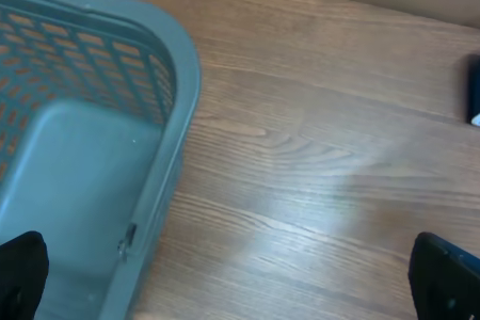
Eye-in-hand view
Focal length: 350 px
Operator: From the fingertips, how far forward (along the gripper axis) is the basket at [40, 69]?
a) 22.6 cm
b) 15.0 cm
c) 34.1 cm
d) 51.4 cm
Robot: c
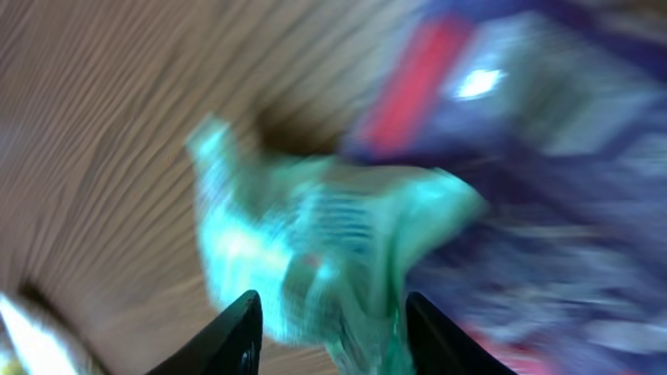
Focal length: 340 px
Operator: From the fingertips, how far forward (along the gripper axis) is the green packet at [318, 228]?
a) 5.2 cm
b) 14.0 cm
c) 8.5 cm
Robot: a
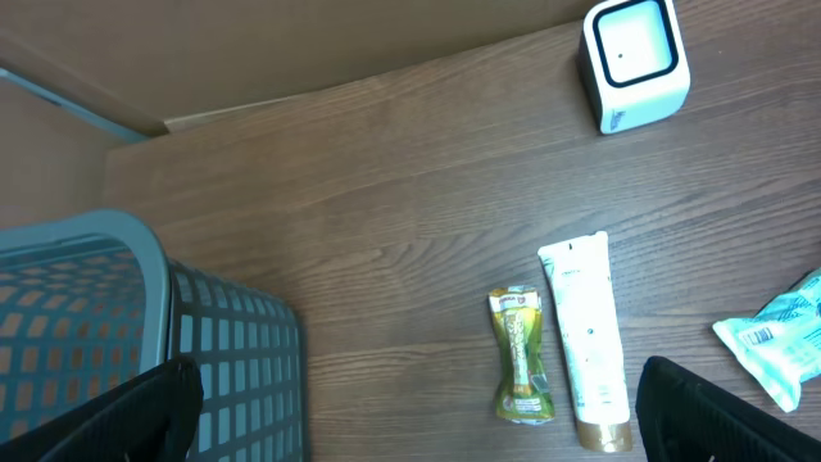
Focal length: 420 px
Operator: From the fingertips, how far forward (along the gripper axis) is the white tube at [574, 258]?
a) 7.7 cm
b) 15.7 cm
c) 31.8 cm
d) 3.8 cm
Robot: c
